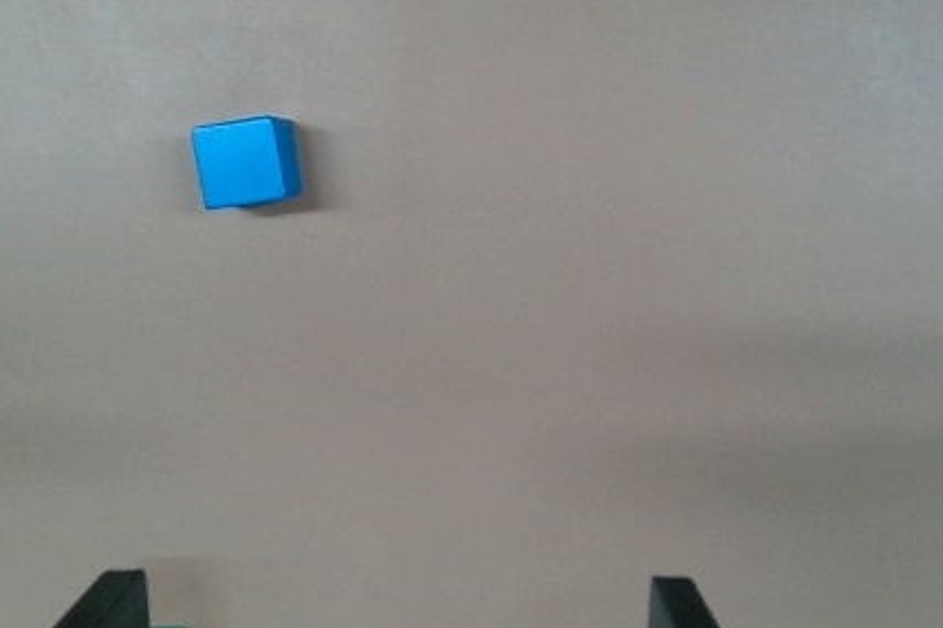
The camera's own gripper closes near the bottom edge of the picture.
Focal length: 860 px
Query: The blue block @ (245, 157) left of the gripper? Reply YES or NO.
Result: YES.
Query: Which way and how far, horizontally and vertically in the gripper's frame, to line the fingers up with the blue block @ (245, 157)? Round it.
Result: It's 11 cm left and 10 cm up.
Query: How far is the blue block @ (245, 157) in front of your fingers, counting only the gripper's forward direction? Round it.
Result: 35 cm along the approach axis.
